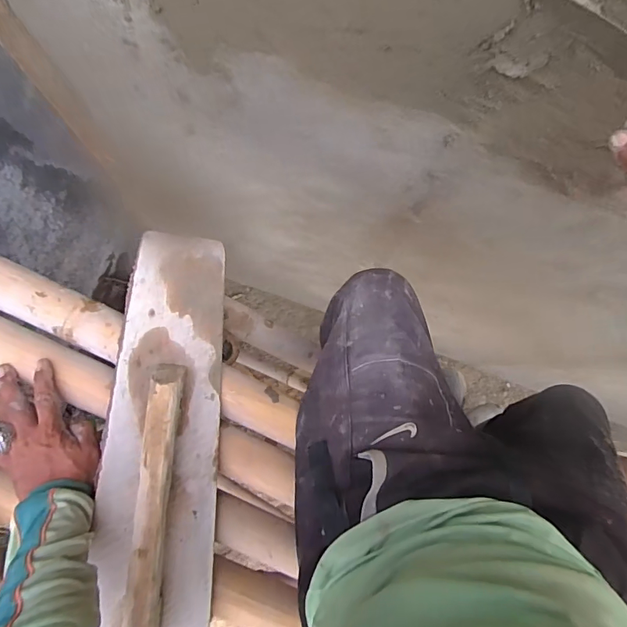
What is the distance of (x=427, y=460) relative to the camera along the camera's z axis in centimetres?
47.3

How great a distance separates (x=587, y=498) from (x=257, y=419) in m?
0.42

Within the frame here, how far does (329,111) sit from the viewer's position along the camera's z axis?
0.82m

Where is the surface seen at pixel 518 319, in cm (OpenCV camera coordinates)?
(93.0, 3.0, 201.6)

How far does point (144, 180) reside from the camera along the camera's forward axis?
1446 millimetres

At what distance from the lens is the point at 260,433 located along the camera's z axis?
22.71 inches

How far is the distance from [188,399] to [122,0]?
64.6 centimetres

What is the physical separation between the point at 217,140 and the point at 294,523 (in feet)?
2.98

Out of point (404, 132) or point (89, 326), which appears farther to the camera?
point (404, 132)

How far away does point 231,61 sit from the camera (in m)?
0.78

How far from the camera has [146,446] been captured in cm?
48.8

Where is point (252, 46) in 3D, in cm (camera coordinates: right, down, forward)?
(-9.6, -41.7, 71.9)

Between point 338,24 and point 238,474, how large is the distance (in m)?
0.60

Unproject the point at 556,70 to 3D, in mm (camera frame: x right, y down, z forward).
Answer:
(290, -289, 549)

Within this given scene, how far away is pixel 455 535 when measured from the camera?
0.42 m

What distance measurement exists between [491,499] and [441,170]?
613 mm

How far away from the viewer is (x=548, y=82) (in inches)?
22.60

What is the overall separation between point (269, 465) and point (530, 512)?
12.29 inches

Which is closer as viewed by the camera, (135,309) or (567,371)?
(135,309)

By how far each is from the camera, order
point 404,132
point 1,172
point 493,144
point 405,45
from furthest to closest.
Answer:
point 1,172 > point 404,132 > point 493,144 > point 405,45

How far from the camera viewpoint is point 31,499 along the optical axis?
47.4cm

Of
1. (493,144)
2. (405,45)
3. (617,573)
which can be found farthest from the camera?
(493,144)

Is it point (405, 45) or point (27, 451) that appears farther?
point (405, 45)
